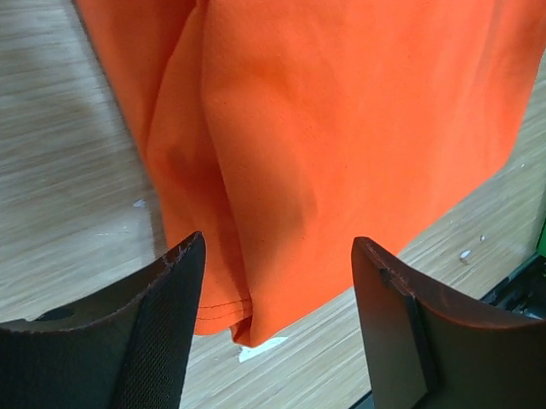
**For pixel (x=64, y=201) and pixel (x=104, y=24), which is farther from the camera?**
The more distant is pixel (x=64, y=201).

**Tell me the distance from the viewpoint to pixel (x=426, y=383).**
Its depth is about 7.4 centimeters.

**How far does pixel (x=473, y=91) lie from the point of view of this shot?**
The camera is 21.3 centimeters from pixel (x=473, y=91).

**Checking: how far is pixel (x=269, y=376) from my camera right now?**
It's roughly 26.0 centimeters from the lens.

**Please compare pixel (x=469, y=253) and pixel (x=284, y=222) and say which is nearer to the camera.**
Pixel (x=284, y=222), I think.

**How much is the distance from pixel (x=104, y=24) to pixel (x=469, y=253)?**
Roughly 36.2 centimeters in a straight line.

**Using depth, how far is pixel (x=284, y=222) from pixel (x=64, y=201)?**
Best guess: 8.2 centimeters.

